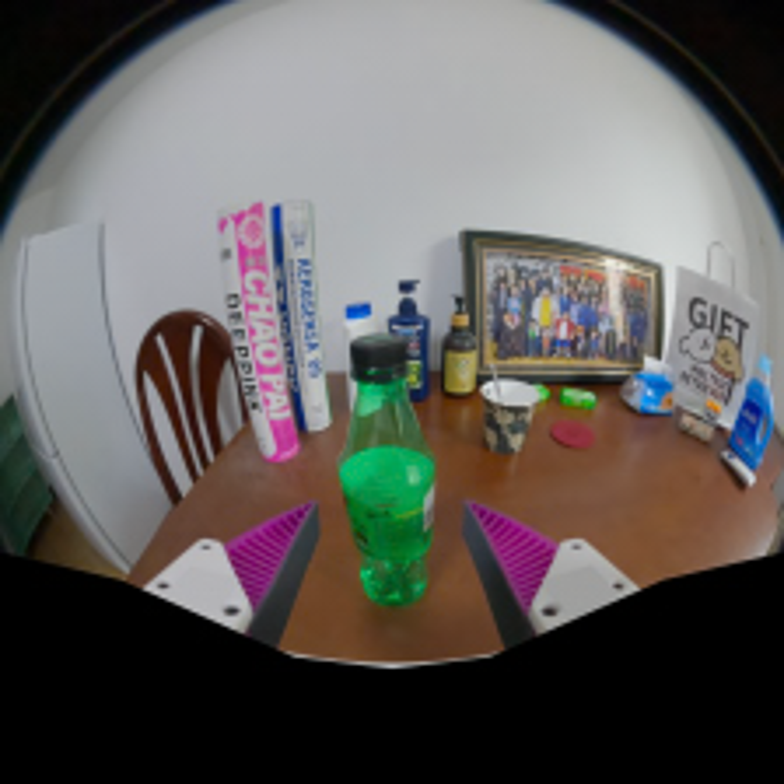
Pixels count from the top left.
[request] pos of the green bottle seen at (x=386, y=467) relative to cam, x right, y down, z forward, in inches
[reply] (-0.1, 1.7, 6.6)
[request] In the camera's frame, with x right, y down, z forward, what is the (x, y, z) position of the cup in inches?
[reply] (6.5, 0.9, 16.1)
